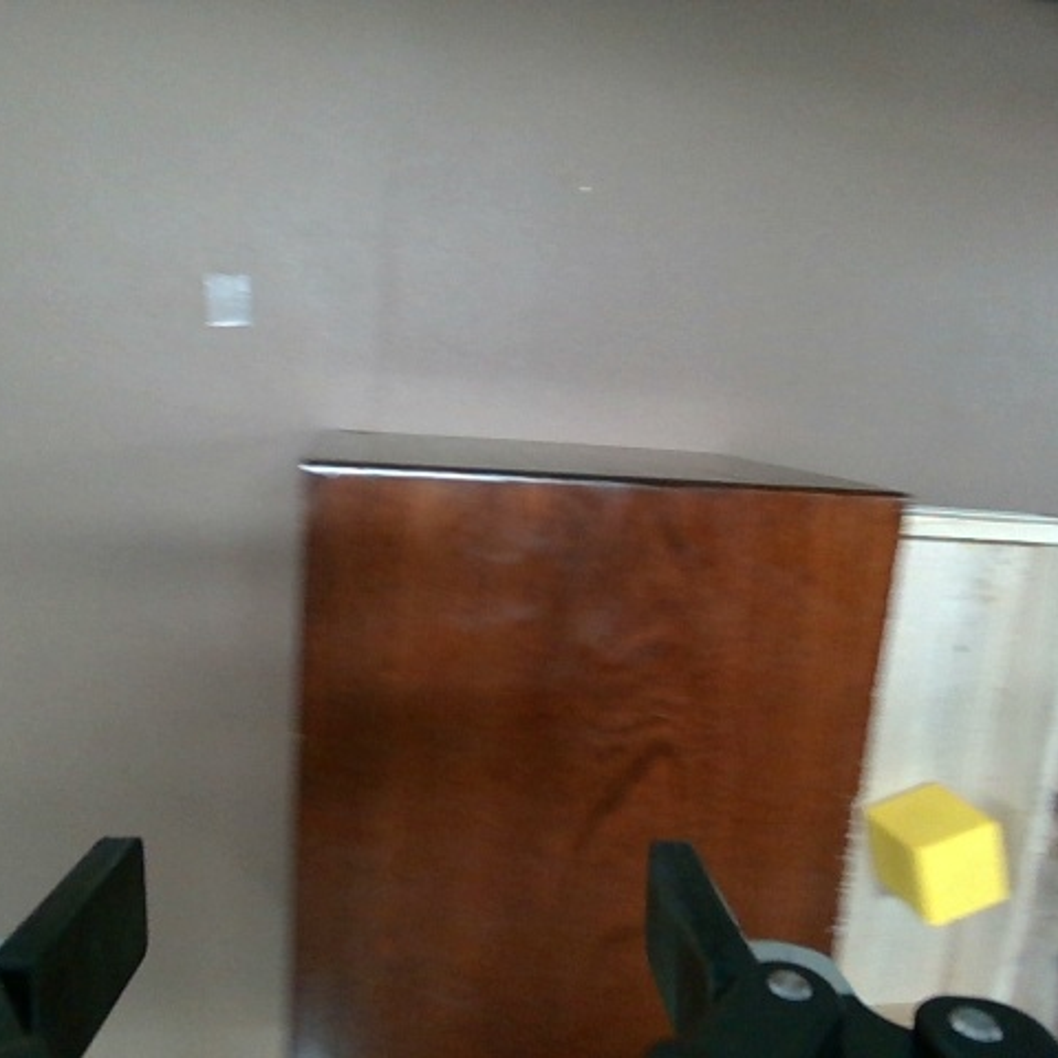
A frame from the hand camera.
Question: What's the block's width?
Answer: approx. 7.1 centimeters

Question: What's the range from the camera to the block?
Answer: approx. 45.6 centimeters

Question: How far does the block at (940, 851) sit from the box at (578, 728)?
Answer: approx. 24.5 centimeters

